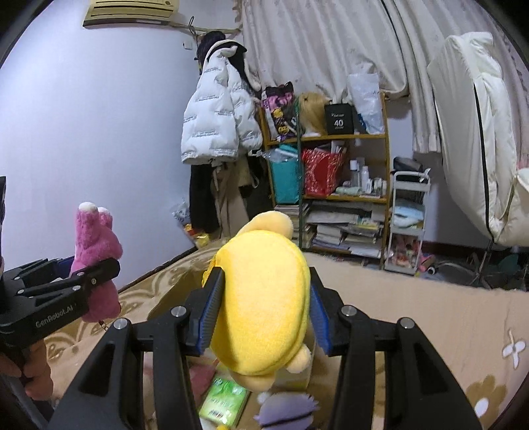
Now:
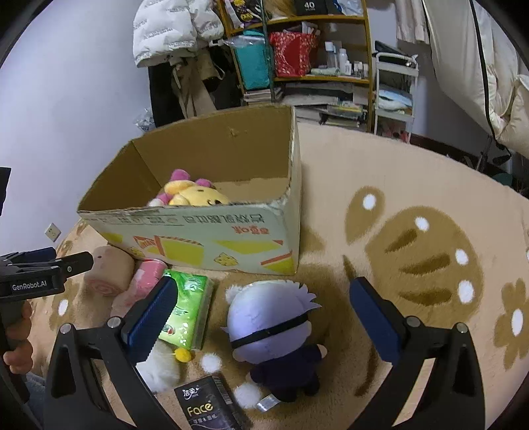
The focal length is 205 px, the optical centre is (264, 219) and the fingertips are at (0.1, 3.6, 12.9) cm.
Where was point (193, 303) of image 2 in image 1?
[238, 401]
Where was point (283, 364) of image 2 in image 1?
out of view
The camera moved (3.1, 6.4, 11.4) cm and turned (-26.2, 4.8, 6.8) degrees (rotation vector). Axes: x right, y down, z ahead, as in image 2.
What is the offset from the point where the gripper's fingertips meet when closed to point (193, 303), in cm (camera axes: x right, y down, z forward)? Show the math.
In image 1: (238, 401)
Lens distortion: too large to triangulate
Depth ≈ 16.5 cm
Right of the camera ≈ -6.3 cm
Down from the camera ≈ 7.5 cm
From the fingertips = (right, down, depth) - fingertips = (-6.3, 7.5, 16.5) - (0.1, 3.6, 12.9) = (-6.4, 3.9, 3.6) cm
Would closing now pinch that exact spot? no
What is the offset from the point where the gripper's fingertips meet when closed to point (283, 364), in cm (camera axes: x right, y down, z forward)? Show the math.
In image 1: out of view, so can't triangulate
Depth ≈ 11.9 cm
Right of the camera ≈ 1.4 cm
Down from the camera ≈ 10.3 cm
From the fingertips = (right, down, depth) - fingertips = (1.4, 10.3, 11.9) - (0.1, 3.6, 12.9) = (1.3, 6.7, -1.0) cm
Would closing now pinch that exact spot? no
